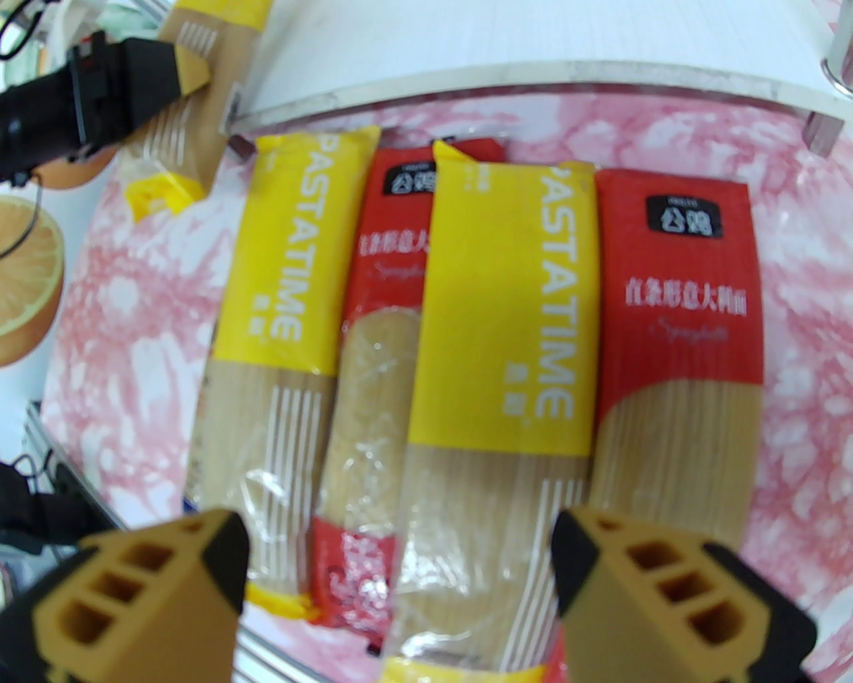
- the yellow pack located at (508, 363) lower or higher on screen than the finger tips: higher
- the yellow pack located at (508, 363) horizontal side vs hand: right
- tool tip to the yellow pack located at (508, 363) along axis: 3.9 in
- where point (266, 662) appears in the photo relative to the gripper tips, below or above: below
